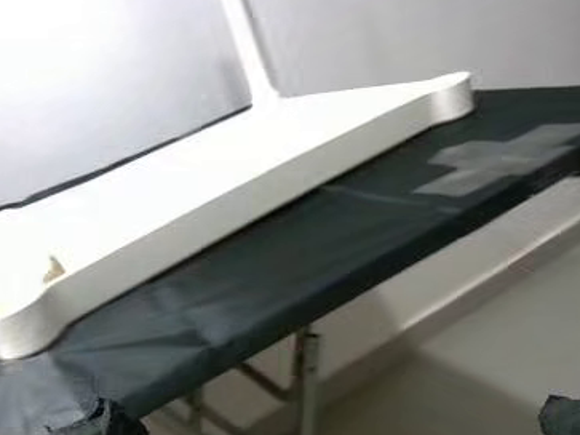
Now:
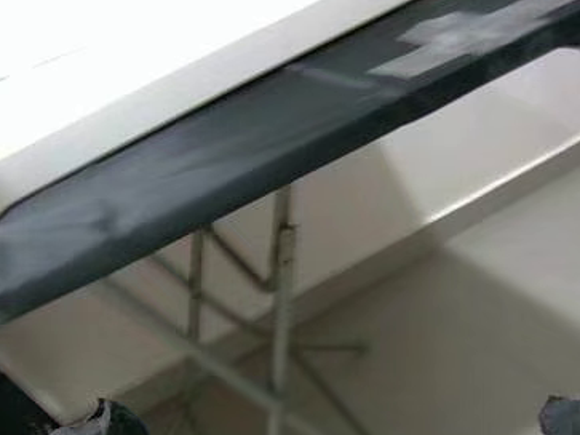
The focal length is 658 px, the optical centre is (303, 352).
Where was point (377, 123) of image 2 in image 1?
[441, 235]
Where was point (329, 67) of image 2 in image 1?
[370, 189]
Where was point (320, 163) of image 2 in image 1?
[392, 273]
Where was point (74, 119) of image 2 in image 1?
[134, 239]
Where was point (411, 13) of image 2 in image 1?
[428, 142]
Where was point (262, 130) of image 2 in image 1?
[326, 245]
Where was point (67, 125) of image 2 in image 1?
[128, 245]
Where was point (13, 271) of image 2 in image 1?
[108, 384]
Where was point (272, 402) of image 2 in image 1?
out of view
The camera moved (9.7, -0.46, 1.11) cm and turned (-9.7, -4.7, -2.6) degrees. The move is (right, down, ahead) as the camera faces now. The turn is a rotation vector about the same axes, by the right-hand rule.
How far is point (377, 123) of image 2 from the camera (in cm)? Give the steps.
In image 1: (441, 235)
Lens distortion: small
Corrected for the turn = (441, 235) rotated by (9.7, 4.7, 2.6) degrees = (515, 120)
Disparity in x = 515 − 377 = 138 px
Pixels from centre = 515 − 303 = 212 px
Depth = (focal length × move right − pixels from centre × move ahead) ÷ disparity = (658 × 9.7 − 212 × 1.11) ÷ 138 = (6382.6 − 235.32) ÷ 138 = 6147.28 ÷ 138 = 44.5 cm
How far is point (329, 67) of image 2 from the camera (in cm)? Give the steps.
In image 1: (370, 189)
Lens distortion: small
Corrected for the turn = (370, 189) rotated by (9.7, 4.7, 2.6) degrees = (441, 66)
Disparity in x = 441 − 329 = 112 px
Pixels from centre = 441 − 303 = 138 px
Depth = (focal length × move right − pixels from centre × move ahead) ÷ disparity = (658 × 9.7 − 138 × 1.11) ÷ 112 = (6382.6 − 153.18) ÷ 112 = 6229.42 ÷ 112 = 55.6 cm
